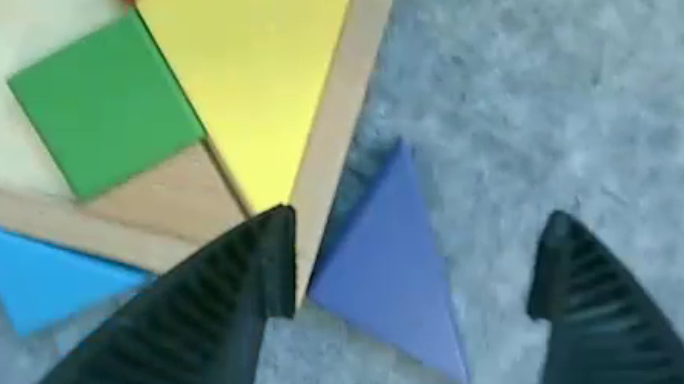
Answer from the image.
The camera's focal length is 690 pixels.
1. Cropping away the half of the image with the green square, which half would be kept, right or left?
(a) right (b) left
(a) right
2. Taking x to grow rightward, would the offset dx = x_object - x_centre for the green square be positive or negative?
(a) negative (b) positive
(a) negative
